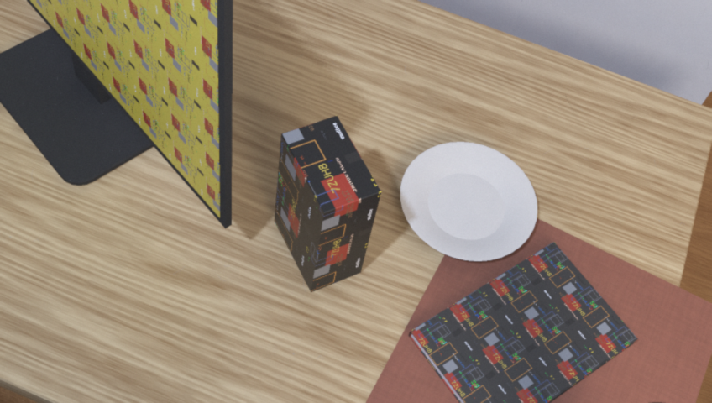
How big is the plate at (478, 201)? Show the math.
Actual size ≈ 16.2 cm
Opposite edges: (401, 201), (536, 201)
Size in pixels = 536 − 401 = 135 px
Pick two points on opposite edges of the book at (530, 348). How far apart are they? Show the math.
Actual size ≈ 14.6 cm
Opposite edges: (485, 284), (563, 393)
Size in pixels = √((563 − 485)² + (393 − 284)²) = 134 px
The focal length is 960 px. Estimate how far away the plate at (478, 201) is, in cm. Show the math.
Depth = focal length × actual size / size in pixels = 960 × 16.2 / 135 = 115.2 cm
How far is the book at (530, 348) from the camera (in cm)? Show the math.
Depth = focal length × actual size / size in pixels = 960 × 14.6 / 134 = 104.6 cm
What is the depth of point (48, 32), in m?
1.197
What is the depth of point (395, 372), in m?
1.024
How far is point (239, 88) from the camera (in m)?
1.198
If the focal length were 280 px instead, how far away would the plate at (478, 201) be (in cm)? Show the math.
Depth = focal length × actual size / size in pixels = 280 × 16.2 / 135 = 33.6 cm
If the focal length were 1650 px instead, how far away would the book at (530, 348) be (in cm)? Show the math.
Depth = focal length × actual size / size in pixels = 1650 × 14.6 / 134 = 179.8 cm
